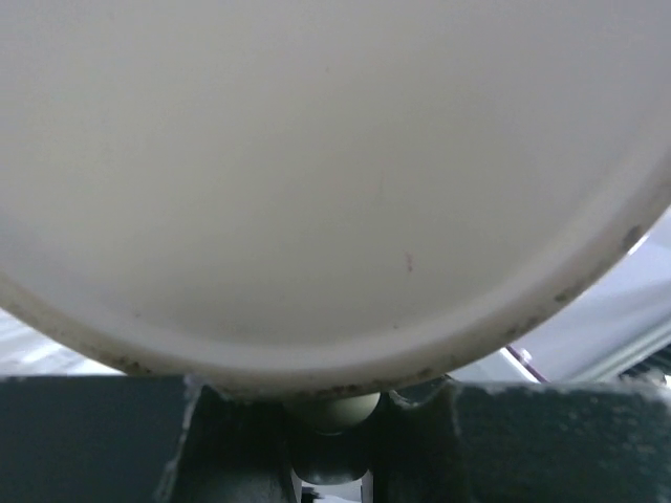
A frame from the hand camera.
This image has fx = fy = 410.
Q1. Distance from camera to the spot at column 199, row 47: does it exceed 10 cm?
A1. No

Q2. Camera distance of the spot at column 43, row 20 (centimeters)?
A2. 6.4 cm

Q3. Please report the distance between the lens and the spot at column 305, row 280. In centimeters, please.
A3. 6.7 cm

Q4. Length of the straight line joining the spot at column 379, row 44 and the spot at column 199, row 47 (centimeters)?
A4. 2.8 cm

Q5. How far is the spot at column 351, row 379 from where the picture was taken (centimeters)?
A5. 6.4 cm

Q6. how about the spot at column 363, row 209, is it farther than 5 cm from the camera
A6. Yes

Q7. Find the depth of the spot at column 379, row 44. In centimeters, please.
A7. 6.4 cm

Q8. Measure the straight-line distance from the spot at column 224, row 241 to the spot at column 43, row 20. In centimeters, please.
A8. 4.5 cm

